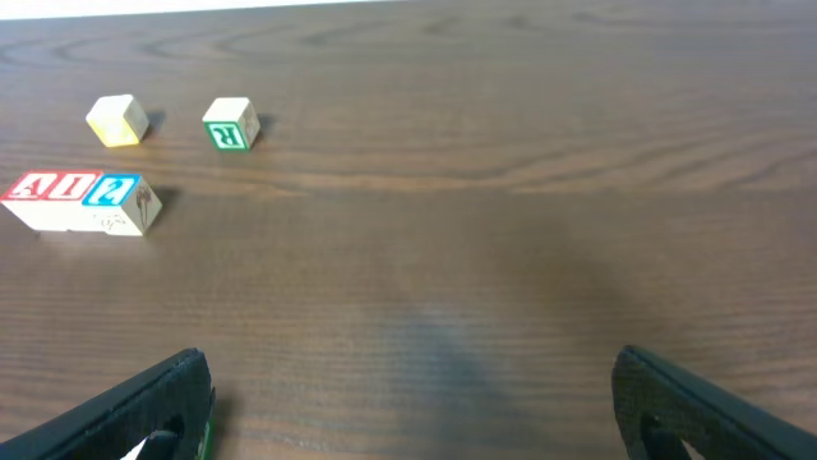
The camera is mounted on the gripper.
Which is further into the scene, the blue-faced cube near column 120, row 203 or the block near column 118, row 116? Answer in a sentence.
That's the block.
